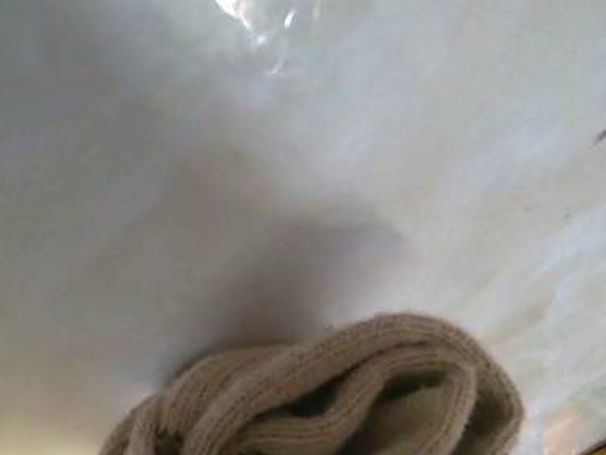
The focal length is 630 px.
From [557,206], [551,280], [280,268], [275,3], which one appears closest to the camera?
[275,3]

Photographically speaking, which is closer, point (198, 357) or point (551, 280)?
point (198, 357)

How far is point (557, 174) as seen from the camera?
0.086 meters

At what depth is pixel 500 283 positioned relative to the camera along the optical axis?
0.104 metres

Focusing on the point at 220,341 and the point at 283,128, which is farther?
the point at 220,341

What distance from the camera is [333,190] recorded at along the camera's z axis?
65 millimetres

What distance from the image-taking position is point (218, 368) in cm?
7.1

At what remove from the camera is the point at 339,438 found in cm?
7.0

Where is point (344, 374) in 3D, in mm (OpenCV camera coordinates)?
(5, 17, 73)

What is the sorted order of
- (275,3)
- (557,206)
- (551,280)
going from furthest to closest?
(551,280) > (557,206) > (275,3)

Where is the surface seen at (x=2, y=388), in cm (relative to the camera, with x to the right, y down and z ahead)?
(-3.2, 1.7, 6.2)

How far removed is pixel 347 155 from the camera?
6.3 centimetres

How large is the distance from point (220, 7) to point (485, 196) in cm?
4.8

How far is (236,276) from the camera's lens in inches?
2.68

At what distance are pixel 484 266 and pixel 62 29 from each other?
7.2 cm

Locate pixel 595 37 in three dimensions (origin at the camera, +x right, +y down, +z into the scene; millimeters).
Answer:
(29, -19, 68)

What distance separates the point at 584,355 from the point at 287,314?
0.361 ft

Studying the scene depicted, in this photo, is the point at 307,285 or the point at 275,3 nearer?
the point at 275,3

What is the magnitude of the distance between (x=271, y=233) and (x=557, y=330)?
3.63 inches

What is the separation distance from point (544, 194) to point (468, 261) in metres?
0.013

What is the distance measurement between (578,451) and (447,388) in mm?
246

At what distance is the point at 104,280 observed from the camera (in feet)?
0.191

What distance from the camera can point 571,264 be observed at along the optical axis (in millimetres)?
112
